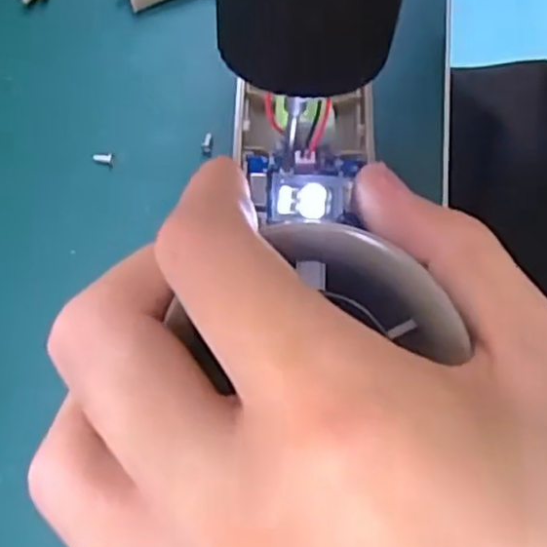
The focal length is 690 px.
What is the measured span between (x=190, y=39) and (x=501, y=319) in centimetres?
13.3

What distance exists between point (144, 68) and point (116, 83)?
10 millimetres

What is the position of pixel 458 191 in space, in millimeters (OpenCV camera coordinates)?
(92, -41, 350)

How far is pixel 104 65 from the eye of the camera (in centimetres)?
20.9

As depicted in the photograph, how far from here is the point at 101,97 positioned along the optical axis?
0.677 feet

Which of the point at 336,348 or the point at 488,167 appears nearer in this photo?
the point at 336,348

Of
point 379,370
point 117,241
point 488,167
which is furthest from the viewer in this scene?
point 488,167

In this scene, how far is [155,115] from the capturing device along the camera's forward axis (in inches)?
8.06

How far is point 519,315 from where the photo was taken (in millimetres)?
130

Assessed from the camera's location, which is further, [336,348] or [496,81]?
[496,81]

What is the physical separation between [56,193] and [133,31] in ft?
0.197

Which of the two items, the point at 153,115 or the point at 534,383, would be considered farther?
the point at 153,115

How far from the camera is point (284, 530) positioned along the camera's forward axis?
0.096m

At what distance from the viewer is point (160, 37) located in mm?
212

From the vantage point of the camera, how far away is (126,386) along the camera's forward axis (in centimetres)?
10.8

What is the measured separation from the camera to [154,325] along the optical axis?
0.393 feet

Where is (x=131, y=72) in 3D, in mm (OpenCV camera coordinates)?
(-44, -63, 209)

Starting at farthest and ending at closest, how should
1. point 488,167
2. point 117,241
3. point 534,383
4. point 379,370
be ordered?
point 488,167
point 117,241
point 534,383
point 379,370

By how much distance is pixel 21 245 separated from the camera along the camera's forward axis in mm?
190

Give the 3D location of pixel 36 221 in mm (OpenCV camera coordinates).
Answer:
(-67, -15, 192)

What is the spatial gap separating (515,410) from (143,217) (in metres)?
0.116

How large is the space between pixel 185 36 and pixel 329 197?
0.296 ft
